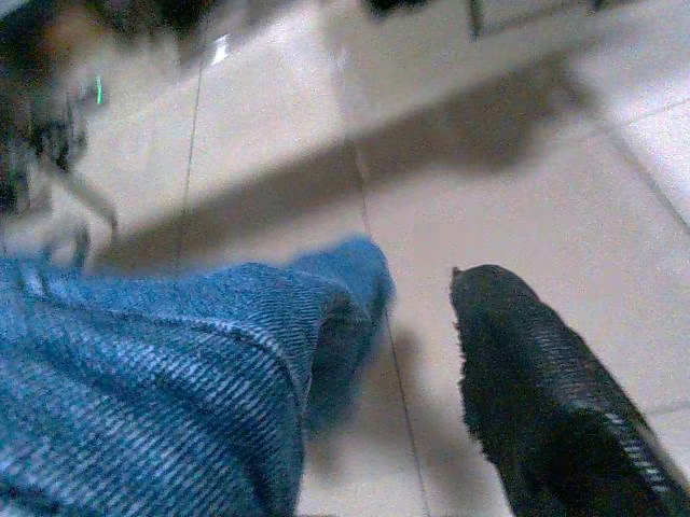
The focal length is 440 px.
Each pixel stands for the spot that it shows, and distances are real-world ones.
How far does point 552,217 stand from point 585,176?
0.374 ft

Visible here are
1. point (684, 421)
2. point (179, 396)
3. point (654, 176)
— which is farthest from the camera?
point (654, 176)

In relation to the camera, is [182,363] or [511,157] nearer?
[182,363]

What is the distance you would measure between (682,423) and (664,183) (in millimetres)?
431

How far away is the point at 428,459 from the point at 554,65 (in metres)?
0.907

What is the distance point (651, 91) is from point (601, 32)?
215mm

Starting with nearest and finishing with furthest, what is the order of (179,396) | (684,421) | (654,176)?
(179,396) → (684,421) → (654,176)

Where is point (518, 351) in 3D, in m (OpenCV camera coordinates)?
(0.027, 0.015, 0.066)

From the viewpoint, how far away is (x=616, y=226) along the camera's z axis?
31.06 inches

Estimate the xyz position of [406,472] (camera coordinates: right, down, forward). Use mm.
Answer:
(106, 365, 713)

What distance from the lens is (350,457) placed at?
755 mm

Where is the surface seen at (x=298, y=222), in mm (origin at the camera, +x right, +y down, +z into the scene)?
(-109, -72, 1054)

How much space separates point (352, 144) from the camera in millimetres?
1128

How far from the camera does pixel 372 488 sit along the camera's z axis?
719 mm

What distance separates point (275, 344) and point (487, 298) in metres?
0.040

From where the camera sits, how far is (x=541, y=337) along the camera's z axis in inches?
2.57

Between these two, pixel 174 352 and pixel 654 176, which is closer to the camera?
pixel 174 352

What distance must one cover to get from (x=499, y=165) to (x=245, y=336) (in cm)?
95.5

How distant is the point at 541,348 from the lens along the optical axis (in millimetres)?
64

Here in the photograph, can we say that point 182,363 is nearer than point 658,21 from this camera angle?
Yes

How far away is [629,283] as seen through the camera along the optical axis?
0.732 m

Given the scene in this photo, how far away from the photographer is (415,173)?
0.997 metres

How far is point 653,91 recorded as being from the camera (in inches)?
35.07
